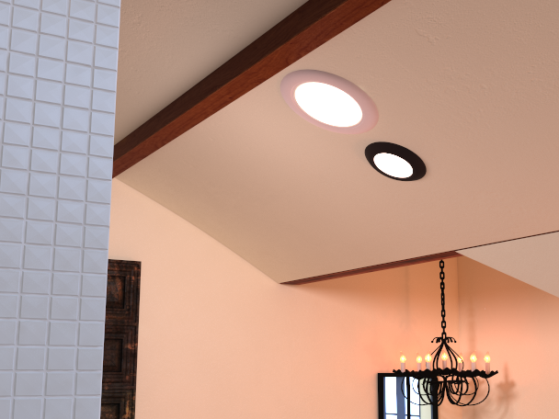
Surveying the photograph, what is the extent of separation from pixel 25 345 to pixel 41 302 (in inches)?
1.2

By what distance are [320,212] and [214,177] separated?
1.75 feet

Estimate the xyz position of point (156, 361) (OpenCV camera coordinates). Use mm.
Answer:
(-635, 789, 4216)

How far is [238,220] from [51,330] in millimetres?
3539

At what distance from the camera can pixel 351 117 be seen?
9.29 feet

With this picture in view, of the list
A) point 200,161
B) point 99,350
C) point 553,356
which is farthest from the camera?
point 553,356

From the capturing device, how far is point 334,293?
190 inches

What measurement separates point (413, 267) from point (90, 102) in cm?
464

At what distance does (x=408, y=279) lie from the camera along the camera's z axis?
201 inches

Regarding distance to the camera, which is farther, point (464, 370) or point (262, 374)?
point (464, 370)

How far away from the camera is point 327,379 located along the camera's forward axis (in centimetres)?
469

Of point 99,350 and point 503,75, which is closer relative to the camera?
point 99,350

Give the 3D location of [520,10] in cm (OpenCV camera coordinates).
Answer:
(62, -51, 210)

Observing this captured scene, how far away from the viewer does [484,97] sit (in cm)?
246

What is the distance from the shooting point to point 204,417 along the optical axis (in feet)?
14.1

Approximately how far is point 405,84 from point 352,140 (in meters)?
0.46

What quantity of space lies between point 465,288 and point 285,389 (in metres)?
1.45

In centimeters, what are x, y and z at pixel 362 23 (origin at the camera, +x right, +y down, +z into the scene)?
(24, -54, 239)

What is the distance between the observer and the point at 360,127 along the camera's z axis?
287cm

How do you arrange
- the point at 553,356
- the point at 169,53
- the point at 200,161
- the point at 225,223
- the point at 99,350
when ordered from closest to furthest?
the point at 99,350
the point at 169,53
the point at 200,161
the point at 225,223
the point at 553,356

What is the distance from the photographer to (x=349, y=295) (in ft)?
16.0

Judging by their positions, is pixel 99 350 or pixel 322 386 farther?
pixel 322 386

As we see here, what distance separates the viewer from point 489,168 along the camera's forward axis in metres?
2.76
